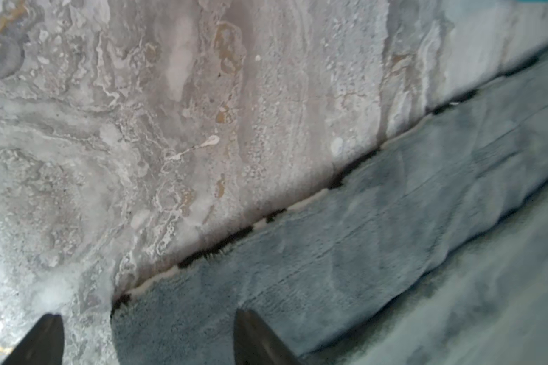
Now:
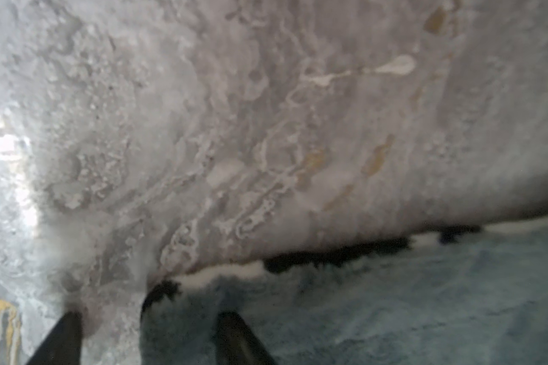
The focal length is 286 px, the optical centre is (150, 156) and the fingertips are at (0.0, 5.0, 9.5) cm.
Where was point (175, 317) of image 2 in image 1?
[129, 314]
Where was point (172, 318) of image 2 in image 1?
[127, 315]
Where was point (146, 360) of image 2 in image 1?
[118, 351]
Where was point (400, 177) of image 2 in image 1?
[237, 193]
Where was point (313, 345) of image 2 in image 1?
[226, 311]
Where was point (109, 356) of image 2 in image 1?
out of view
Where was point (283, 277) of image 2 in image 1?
[188, 268]
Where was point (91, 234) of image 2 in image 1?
[68, 280]
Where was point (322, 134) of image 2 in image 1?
[186, 183]
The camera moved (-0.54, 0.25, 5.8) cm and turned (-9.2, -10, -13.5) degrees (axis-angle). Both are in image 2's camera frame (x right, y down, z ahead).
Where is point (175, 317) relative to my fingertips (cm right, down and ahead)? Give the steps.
Match in image 1: (129, 314)
Lens distortion: small
Without the rotation = (129, 314) rotated by (9.2, 10, 13.5) degrees = (150, 255)
Parallax in y = 255 − 317 = -62 px
Pixels from centre = 255 − 156 = 99 px
Depth = (focal length × move down − pixels from centre × move ahead) / parallax = (286 × 0.25 − 99 × 5.8) / (-62) = (71.5 − 574.2) / (-62) = -502.7 / (-62) = 8.1 cm
Right of the camera ≈ 0.7 cm
Down from the camera ≈ 4.3 cm
Offset = (right, down, depth) − fingertips = (0.7, 4.3, 8.1) − (0.0, 5.0, 9.5) = (0.7, -0.7, -1.4) cm
Between the fingers? maybe
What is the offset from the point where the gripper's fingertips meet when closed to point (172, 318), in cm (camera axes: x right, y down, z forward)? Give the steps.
Match in image 1: (127, 315)
Lens distortion: small, but non-square pixels can throw off triangulation
Estimated depth ≈ 8.4 cm
Right of the camera ≈ 0.6 cm
Down from the camera ≈ 4.5 cm
Offset = (right, down, depth) − fingertips = (0.6, 4.5, 8.4) − (0.0, 5.0, 9.5) = (0.6, -0.5, -1.1) cm
Between the fingers? yes
